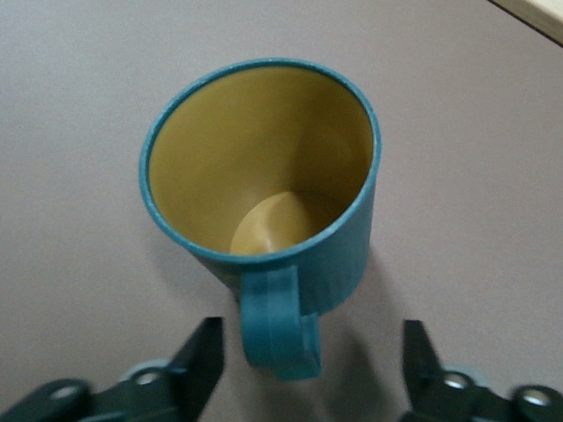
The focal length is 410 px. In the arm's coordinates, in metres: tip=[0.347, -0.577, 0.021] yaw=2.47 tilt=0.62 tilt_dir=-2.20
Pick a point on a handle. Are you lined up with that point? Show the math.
Handle: pixel (278, 329)
Going straight down, the gripper lands at: (313, 349)
Error right in the image ≈ -0.005 m
Error up in the image ≈ -0.003 m
Image right, in the arm's axes = (cos(yaw), sin(yaw)) = (cos(2.47), sin(2.47)) = (-0.783, 0.622)
Image up, in the arm's axes = (-sin(yaw), cos(yaw)) = (-0.622, -0.783)
Move = error right * image right + error up * image up = -0.005 * (-0.783, 0.622) + (-0.003) * (-0.622, -0.783) = (0.006, -0.001) m
Target = tip + move = (0.347, -0.577) + (0.006, -0.001) = (0.353, -0.578) m
Length of the move = sqrt(0.006^2 + (-0.001)^2) = 0.006 m
Lined up (within 0.02 m)? 0.006 < 0.02, so yes
